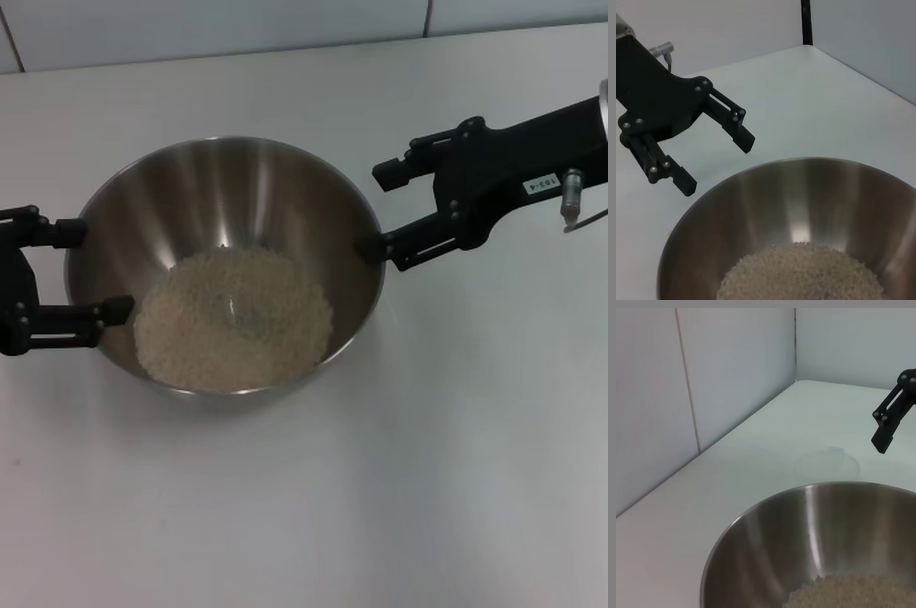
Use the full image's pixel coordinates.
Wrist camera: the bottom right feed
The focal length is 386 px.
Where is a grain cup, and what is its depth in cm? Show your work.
Position in the image: (827, 465)
Edges: (795, 465), (858, 462)
Apparent size = √((858 - 795)² + (465 - 462)²) = 63 px
Real size ≈ 9.2 cm
Distance = focal length × real size / apparent size = 386 × 9.2 / 63 = 56.4 cm
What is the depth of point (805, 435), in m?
0.647
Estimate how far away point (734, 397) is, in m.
0.668
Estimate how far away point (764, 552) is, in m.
0.347
